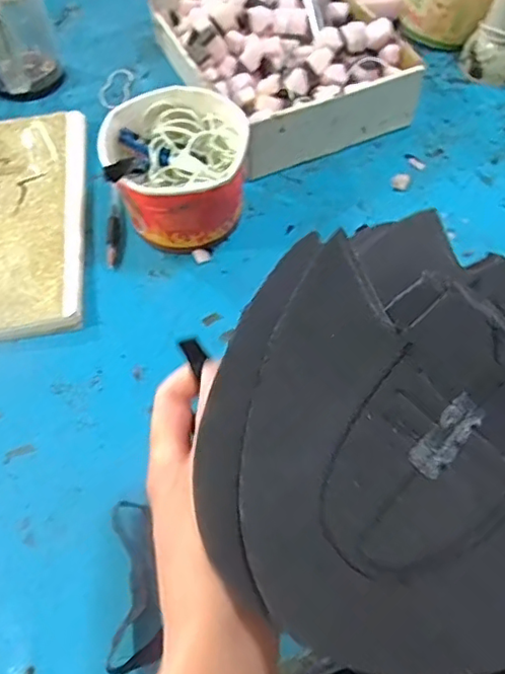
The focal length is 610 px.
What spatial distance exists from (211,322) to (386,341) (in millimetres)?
205

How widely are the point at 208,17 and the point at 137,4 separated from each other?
205 millimetres

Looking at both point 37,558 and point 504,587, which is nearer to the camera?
point 504,587

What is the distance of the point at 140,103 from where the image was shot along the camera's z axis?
0.50 m

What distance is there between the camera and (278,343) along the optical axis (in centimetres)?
28.7

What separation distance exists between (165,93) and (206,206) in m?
0.12

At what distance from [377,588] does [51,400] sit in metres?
0.28

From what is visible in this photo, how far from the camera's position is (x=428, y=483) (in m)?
0.27

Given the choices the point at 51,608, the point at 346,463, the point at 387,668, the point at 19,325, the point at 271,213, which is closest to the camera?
the point at 387,668

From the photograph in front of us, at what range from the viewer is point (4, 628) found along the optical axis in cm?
36.3

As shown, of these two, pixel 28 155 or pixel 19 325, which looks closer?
pixel 19 325

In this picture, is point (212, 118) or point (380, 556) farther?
point (212, 118)

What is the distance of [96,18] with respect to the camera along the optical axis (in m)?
0.72

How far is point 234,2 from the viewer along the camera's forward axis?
0.61 m

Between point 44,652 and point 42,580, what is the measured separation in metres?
0.04

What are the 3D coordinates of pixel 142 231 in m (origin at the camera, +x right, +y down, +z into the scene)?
(-0.093, -0.089, 0.511)

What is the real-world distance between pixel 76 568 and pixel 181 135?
33.3 centimetres

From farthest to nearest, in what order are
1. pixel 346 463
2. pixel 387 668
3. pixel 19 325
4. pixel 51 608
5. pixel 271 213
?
pixel 271 213
pixel 19 325
pixel 51 608
pixel 346 463
pixel 387 668

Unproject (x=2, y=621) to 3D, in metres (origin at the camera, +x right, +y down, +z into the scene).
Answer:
(-0.149, 0.169, 0.366)

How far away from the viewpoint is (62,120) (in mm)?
586

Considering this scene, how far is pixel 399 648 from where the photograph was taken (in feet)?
0.77

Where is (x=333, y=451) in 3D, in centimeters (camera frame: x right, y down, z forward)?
(3.5, 5.0, 26.7)

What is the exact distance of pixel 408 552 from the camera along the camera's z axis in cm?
25.0
